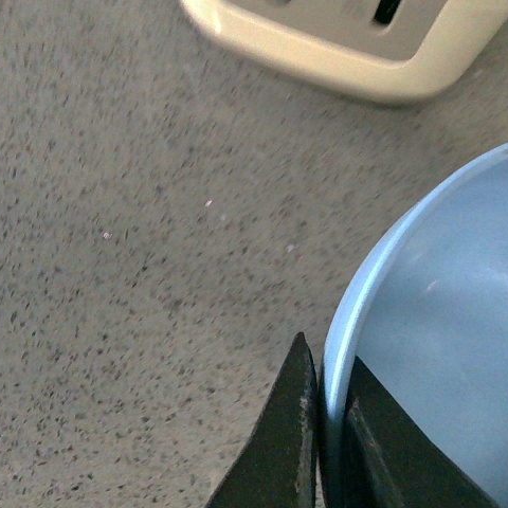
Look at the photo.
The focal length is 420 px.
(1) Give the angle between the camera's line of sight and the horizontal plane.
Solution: ~72 deg
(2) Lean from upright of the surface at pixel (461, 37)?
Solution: ~3 deg
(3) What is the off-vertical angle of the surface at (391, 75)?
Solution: ~3 deg
